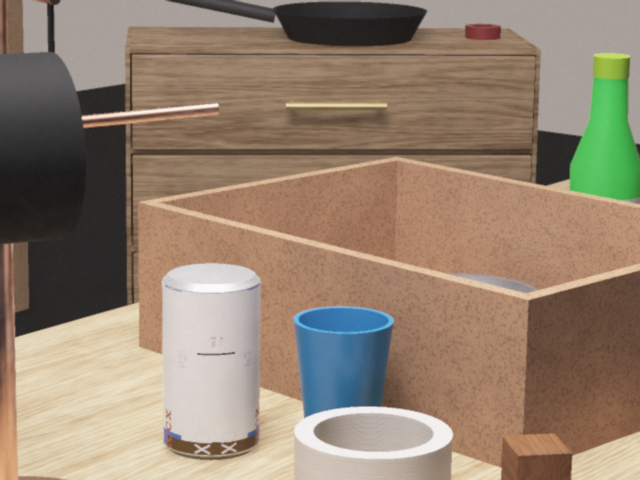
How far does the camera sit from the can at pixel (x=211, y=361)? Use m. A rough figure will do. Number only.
1.3
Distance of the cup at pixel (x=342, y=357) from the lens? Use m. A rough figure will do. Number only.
1.3
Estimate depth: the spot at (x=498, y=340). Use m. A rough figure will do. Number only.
1.3
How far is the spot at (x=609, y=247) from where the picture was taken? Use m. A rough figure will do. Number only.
1.5
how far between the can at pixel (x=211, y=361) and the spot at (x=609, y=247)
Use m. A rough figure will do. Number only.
0.4
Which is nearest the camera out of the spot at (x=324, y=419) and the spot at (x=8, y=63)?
spot at (x=8, y=63)
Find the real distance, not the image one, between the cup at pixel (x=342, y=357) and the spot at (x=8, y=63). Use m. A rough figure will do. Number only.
0.4
